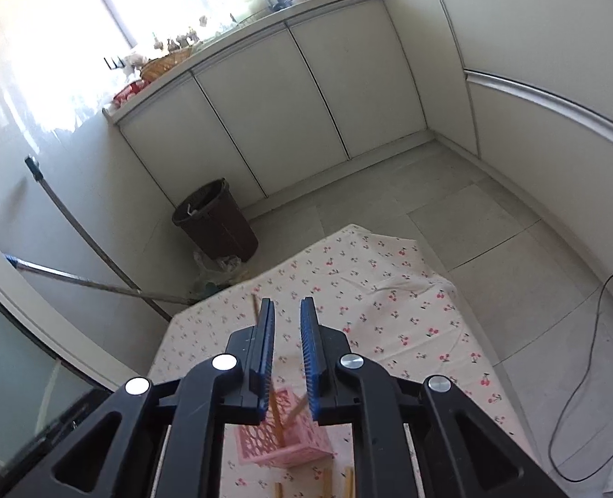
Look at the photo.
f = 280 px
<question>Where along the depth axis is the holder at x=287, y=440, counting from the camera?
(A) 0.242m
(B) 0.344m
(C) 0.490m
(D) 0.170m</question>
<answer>A</answer>
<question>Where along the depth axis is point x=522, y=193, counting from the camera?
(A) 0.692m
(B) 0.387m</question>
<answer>A</answer>
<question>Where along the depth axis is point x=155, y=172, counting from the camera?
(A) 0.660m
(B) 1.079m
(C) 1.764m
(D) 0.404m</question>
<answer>B</answer>
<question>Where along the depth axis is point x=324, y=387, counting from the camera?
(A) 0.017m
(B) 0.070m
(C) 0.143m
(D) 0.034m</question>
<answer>B</answer>
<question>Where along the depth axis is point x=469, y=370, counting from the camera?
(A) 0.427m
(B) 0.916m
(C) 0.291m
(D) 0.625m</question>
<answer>C</answer>
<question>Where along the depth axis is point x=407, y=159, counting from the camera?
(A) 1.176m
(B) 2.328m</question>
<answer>A</answer>
